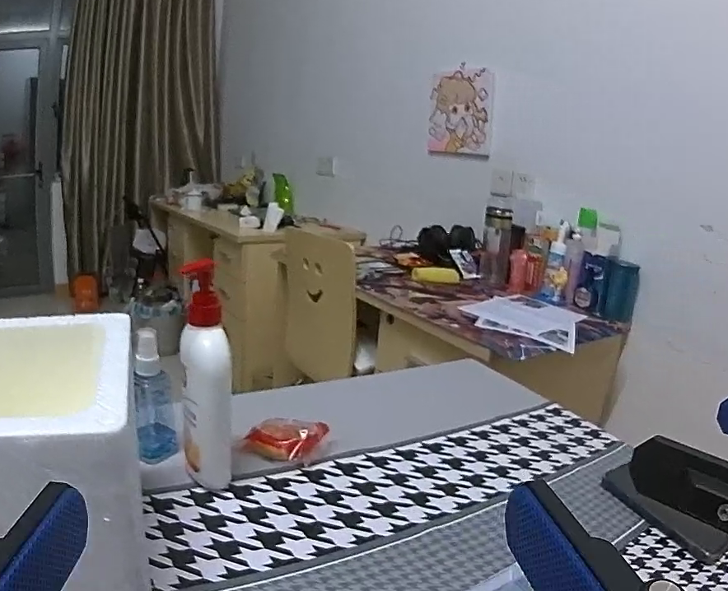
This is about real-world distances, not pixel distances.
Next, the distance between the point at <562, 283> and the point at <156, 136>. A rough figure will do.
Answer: 3.0 m.
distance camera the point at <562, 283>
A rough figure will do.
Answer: 1.2 m.
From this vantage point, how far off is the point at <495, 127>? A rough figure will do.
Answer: 1.5 m.
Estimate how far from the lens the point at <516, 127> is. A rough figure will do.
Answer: 1.4 m.
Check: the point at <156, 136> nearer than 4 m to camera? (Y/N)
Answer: Y.
